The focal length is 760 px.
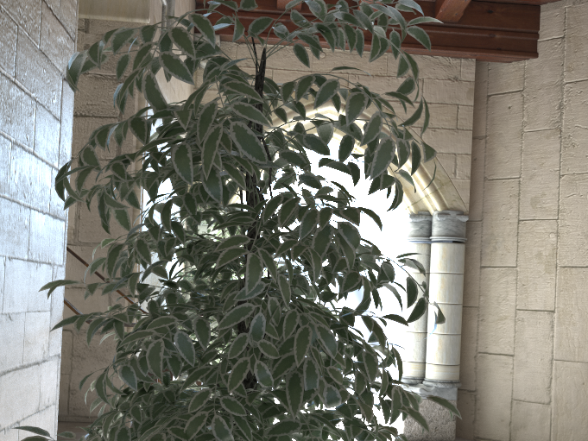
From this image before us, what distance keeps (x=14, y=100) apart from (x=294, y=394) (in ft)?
3.62

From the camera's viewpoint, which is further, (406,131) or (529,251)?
(529,251)

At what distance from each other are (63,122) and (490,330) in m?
4.29

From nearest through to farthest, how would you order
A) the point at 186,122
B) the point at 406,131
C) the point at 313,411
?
the point at 186,122
the point at 406,131
the point at 313,411

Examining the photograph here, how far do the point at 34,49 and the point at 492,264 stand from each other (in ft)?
14.8

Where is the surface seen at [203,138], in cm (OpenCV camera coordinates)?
(-14, -12, 118)

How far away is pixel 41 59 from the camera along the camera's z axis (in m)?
2.07

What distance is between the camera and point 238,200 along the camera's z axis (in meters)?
6.00

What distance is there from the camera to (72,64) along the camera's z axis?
1417 millimetres

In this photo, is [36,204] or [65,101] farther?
[65,101]

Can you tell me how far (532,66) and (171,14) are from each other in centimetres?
294

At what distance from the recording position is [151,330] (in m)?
1.20

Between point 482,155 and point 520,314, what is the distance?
1292 millimetres

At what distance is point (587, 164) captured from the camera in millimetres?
5458

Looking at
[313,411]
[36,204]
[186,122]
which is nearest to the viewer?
[186,122]

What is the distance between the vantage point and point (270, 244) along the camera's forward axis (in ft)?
4.34

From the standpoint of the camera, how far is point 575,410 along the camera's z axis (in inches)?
208

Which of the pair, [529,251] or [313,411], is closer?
[313,411]

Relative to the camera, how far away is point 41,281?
212 centimetres

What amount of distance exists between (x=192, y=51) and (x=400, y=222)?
6.62 metres

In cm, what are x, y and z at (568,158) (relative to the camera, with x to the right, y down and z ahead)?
(200, -45, 556)

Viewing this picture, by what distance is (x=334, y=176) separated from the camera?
7.71 meters

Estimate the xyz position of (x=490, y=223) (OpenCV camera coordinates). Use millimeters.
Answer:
(1533, 20, 5922)
